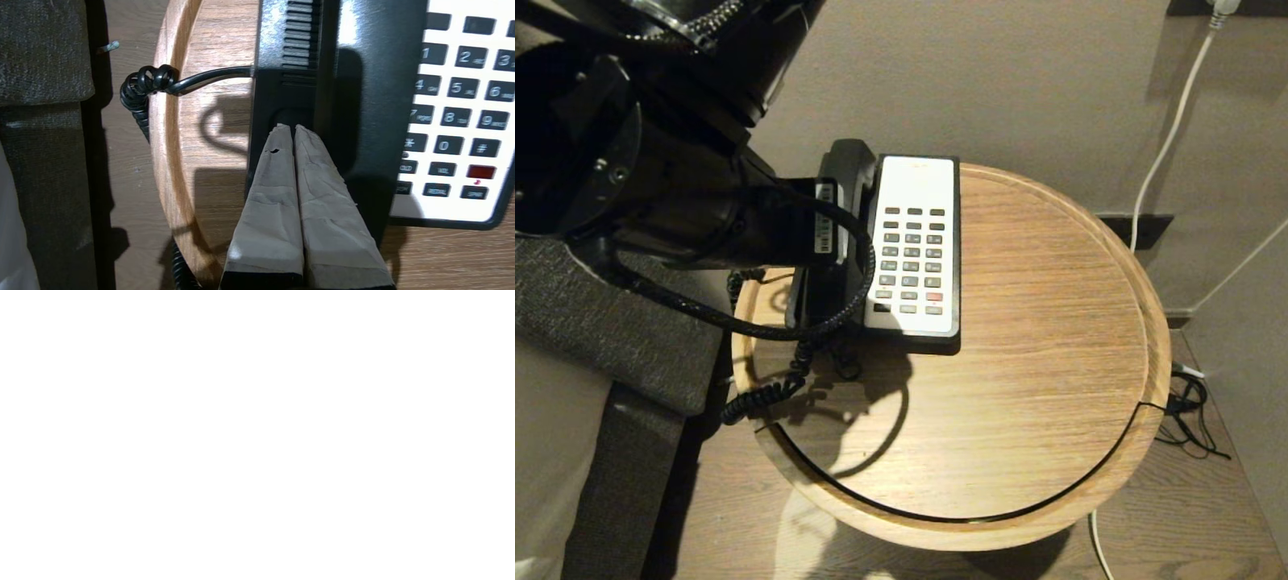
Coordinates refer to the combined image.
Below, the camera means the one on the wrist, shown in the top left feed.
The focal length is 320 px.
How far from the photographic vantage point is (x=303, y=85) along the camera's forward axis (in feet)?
0.524

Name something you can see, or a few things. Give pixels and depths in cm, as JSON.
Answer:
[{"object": "handset", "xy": [369, 68], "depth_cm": 14.8}]

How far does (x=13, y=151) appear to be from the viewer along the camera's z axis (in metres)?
0.478

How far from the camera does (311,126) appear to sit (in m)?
0.164

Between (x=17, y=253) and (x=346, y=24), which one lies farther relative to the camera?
(x=17, y=253)

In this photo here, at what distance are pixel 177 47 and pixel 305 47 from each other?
0.272 feet

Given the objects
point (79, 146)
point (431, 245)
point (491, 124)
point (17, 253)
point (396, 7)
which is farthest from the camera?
point (79, 146)

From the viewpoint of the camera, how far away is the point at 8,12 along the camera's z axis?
431 mm

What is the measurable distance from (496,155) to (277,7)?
14.2 centimetres

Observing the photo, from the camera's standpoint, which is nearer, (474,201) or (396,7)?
(396,7)

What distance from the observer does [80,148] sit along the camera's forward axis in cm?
66.6

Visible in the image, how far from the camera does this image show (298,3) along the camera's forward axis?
15.0 cm

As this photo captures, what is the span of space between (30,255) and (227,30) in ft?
1.675

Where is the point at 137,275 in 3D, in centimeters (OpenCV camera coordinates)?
(-31.9, 34.8, 83.6)

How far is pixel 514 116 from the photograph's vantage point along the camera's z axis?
16.3 cm

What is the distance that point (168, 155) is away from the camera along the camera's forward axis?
0.660 ft

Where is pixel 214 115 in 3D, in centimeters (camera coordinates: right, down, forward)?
(-2.7, -1.9, 20.3)
